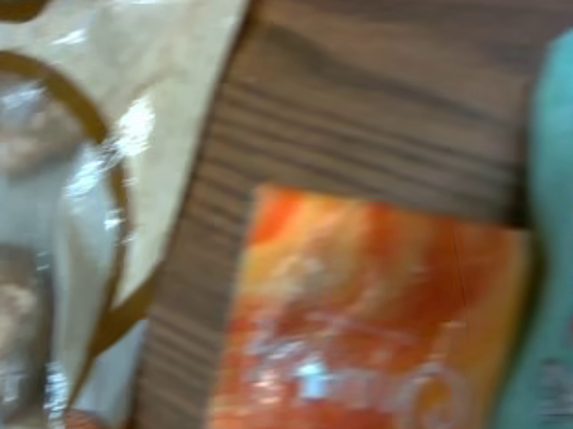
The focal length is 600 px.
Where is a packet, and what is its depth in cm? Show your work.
Pixel: (372, 318)
Edge pixels: (222, 362), (487, 420)
Apparent size = √((487 - 222)² + (420 - 362)²) = 271 px
Actual size ≈ 5.1 cm
Distance = focal length × actual size / apparent size = 600 × 5.1 / 271 = 11.3 cm
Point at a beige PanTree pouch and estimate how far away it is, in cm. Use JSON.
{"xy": [23, 76], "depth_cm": 14.4}
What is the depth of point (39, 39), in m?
0.14
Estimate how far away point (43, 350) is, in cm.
14.7
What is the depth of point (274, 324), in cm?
11.9
